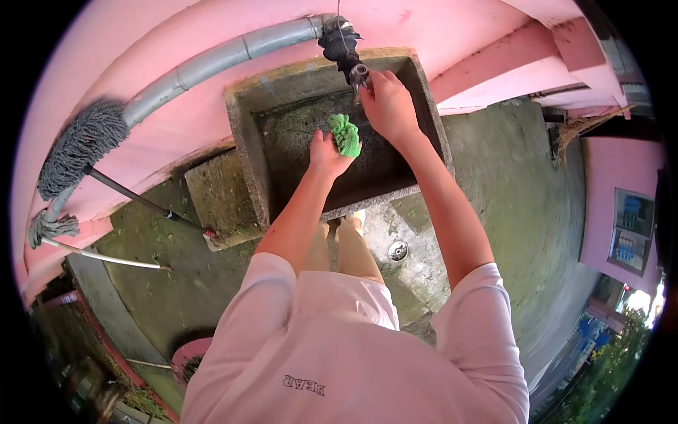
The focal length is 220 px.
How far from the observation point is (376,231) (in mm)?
1425

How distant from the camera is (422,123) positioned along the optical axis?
64.2cm

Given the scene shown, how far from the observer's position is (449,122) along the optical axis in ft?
4.303

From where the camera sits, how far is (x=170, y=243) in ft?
4.017

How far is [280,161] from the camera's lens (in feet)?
2.491

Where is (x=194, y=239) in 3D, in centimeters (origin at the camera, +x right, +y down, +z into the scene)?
(-102.0, 14.8, 125.8)

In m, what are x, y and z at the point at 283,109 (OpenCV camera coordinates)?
(-0.215, -0.409, 0.723)

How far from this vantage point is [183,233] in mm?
1228

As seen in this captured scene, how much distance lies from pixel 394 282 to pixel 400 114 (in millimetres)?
1516

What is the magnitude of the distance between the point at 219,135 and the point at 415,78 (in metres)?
0.862

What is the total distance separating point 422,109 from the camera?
60.4 cm

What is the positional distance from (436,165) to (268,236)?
0.268 m

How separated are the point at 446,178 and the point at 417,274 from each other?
4.744ft

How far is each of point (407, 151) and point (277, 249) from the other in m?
0.234

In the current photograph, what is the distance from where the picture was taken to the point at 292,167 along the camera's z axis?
2.520ft

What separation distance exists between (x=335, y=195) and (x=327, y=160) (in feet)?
0.912

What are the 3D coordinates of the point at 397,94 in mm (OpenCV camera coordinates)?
(75, -167, 252)

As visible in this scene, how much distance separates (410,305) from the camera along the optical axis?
167.3 centimetres
